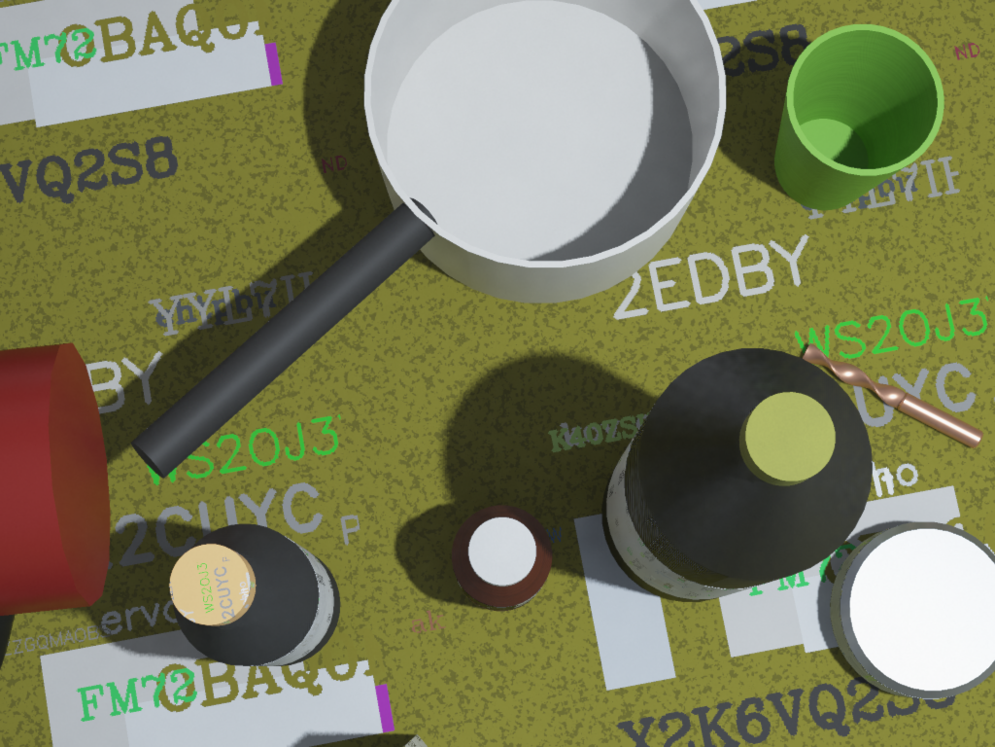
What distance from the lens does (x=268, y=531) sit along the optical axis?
0.765 meters

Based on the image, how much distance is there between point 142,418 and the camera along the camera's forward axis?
0.916m

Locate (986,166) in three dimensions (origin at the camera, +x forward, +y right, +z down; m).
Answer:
(0.939, 0.255, -0.108)

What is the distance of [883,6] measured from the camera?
0.953 metres

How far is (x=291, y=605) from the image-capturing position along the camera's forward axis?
2.445 ft

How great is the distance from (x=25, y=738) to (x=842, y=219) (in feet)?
1.604

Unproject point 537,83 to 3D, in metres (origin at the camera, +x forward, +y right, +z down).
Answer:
(0.941, 0.021, -0.151)

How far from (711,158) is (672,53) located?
102mm

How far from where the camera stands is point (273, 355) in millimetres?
809

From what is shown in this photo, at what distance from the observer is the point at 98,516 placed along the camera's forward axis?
0.724m

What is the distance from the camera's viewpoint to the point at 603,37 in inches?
37.22

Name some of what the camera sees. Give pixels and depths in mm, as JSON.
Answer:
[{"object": "can", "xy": [917, 610], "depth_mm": 867}, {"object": "pot", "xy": [501, 167], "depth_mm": 934}]

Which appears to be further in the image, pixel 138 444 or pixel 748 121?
pixel 748 121

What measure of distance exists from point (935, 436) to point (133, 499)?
0.407 metres

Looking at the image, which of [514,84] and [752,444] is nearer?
[752,444]

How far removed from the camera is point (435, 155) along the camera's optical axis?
3.066ft

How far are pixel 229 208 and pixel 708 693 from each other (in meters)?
0.347

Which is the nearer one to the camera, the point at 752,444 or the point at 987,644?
the point at 752,444
